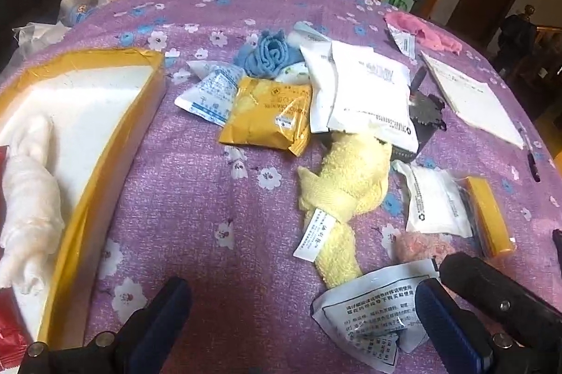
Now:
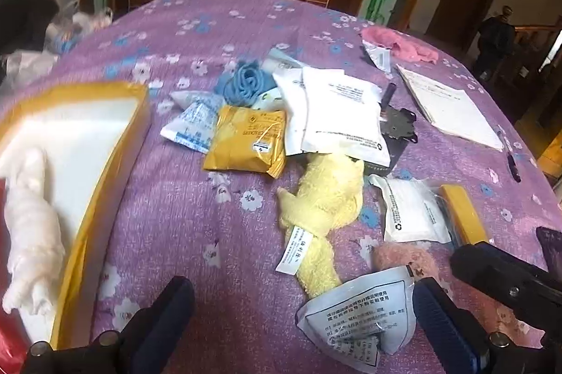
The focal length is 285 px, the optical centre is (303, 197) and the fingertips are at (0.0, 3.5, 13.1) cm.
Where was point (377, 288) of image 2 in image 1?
[401, 282]
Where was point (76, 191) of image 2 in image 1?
[80, 161]
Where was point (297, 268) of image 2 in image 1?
[317, 255]
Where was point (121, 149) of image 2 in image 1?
[131, 118]
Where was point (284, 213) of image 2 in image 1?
[304, 194]
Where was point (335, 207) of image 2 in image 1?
[360, 191]
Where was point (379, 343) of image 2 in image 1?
[398, 341]
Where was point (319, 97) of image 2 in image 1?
[348, 73]
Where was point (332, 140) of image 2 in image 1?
[360, 119]
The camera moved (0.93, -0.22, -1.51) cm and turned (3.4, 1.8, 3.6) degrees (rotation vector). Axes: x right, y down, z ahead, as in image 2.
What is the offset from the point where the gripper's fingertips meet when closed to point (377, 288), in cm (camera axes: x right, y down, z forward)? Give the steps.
In image 1: (401, 282)
Lens distortion: too large to triangulate
Estimated depth: about 16.2 cm
Right of the camera: about 4.5 cm
Down from the camera: about 5.5 cm
Offset = (right, down, depth) - fingertips = (4.5, 5.5, 16.2) - (0.0, 3.5, 13.1) = (4.5, 2.0, 3.1) cm
Would the fingertips close on that exact spot? no
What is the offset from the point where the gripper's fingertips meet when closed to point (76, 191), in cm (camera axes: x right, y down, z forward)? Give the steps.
In image 1: (80, 161)
Lens distortion: too large to triangulate
Estimated depth: about 18.3 cm
Right of the camera: about -19.1 cm
Down from the camera: about -0.5 cm
Offset = (right, down, depth) - fingertips = (-19.1, -0.5, 18.3) - (0.0, 3.5, 13.1) = (-19.1, -4.0, 5.2) cm
Would the fingertips close on that exact spot? no
